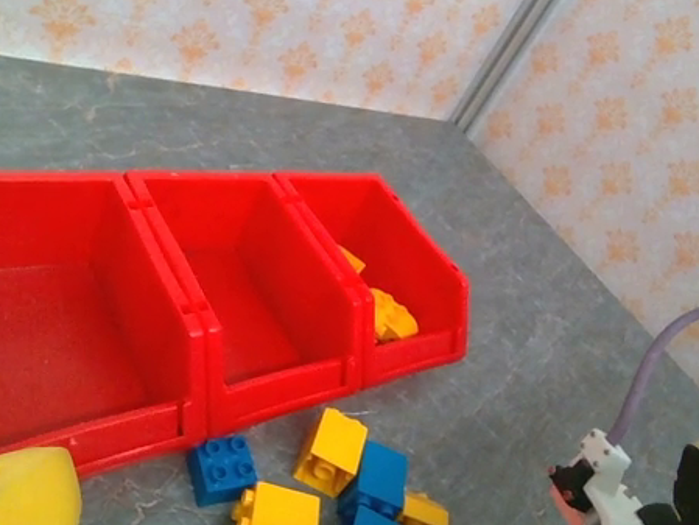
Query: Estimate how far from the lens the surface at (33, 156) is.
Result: About 49.9 cm.
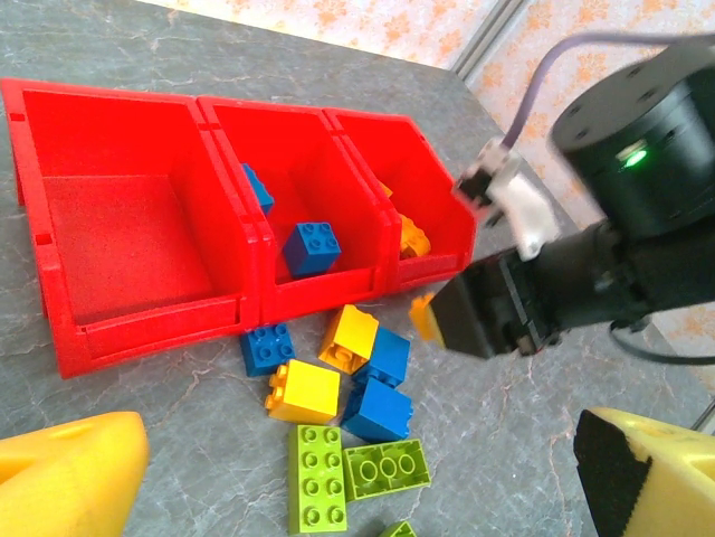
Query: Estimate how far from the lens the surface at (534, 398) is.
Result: About 44.3 cm.
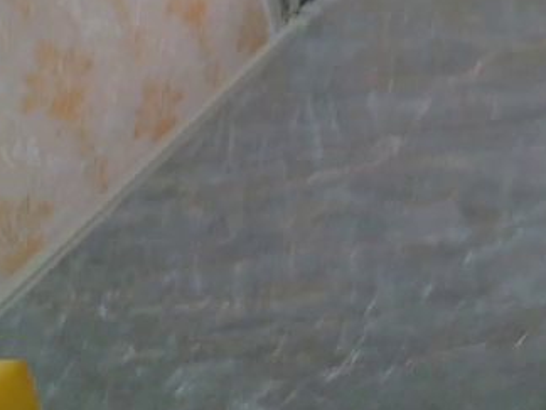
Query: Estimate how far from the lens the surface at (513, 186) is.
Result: About 27.9 cm.
